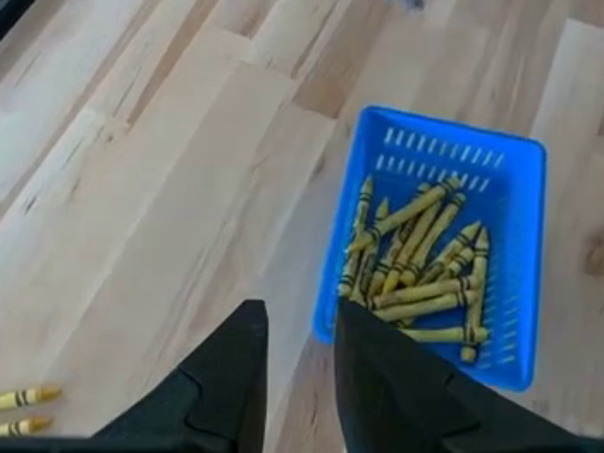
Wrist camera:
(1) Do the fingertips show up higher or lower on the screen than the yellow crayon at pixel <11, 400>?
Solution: Higher.
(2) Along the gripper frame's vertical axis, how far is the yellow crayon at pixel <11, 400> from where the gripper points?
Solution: 150 mm down.
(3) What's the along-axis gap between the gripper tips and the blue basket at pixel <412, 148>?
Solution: 265 mm.
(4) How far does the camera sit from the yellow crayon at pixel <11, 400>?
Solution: 328 mm.
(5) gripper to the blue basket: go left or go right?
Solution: Right.
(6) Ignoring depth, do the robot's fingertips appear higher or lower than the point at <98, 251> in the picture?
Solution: Lower.
